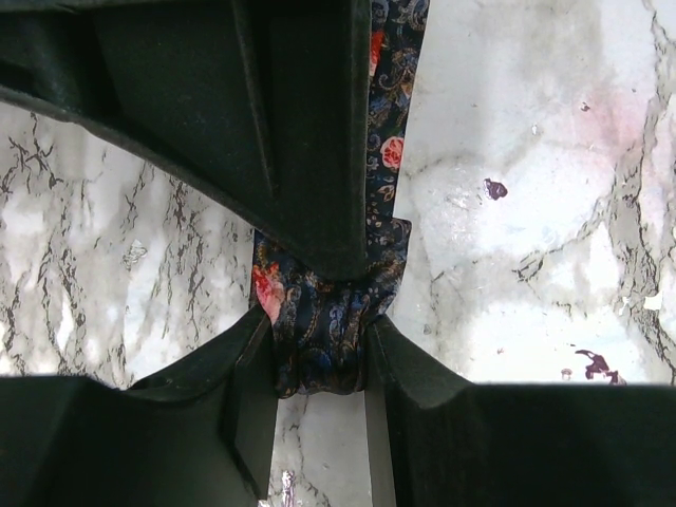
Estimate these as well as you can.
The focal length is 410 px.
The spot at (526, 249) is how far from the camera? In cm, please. 16 centimeters
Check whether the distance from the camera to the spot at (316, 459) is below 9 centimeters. no
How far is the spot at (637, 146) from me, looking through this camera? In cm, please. 16 centimeters
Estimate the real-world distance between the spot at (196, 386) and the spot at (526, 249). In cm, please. 14 centimeters
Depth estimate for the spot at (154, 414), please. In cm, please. 5 centimeters
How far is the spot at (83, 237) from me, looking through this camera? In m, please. 0.16 meters
